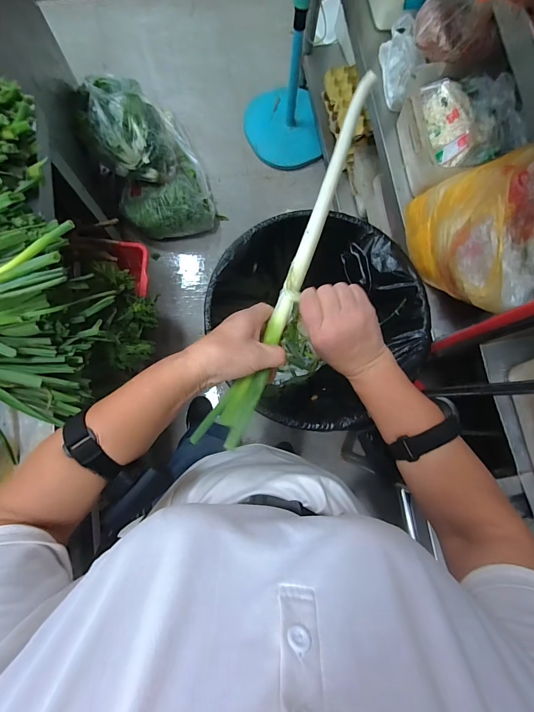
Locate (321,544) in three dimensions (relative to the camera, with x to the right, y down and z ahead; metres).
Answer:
(0.038, 0.130, 0.233)

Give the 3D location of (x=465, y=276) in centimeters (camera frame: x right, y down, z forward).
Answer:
(37.3, -15.0, 63.9)

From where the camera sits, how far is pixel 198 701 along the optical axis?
0.496 feet

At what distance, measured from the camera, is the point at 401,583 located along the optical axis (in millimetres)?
205

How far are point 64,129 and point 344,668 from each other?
62.27 inches

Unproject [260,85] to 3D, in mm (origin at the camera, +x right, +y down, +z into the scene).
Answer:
(-41, -1623, 2041)

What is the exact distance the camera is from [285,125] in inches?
65.14

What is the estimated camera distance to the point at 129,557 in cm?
20.8

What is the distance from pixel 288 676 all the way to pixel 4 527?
24.6 cm

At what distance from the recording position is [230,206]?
1.59 metres

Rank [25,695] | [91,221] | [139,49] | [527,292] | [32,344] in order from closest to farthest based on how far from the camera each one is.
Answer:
[25,695] < [32,344] < [527,292] < [91,221] < [139,49]

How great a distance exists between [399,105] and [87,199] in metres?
0.92

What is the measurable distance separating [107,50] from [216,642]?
8.592ft

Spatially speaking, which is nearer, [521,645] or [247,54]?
[521,645]

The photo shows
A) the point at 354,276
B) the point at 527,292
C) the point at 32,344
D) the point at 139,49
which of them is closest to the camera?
the point at 32,344

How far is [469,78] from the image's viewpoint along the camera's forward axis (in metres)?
0.86

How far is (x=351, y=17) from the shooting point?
1112 mm

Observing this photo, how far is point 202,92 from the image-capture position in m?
1.73

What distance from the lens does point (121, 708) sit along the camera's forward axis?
146 millimetres

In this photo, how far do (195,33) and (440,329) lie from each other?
2189mm

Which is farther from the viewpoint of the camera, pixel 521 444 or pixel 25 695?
pixel 521 444

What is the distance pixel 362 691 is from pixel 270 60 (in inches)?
101.06

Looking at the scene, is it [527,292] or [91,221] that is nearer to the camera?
[527,292]
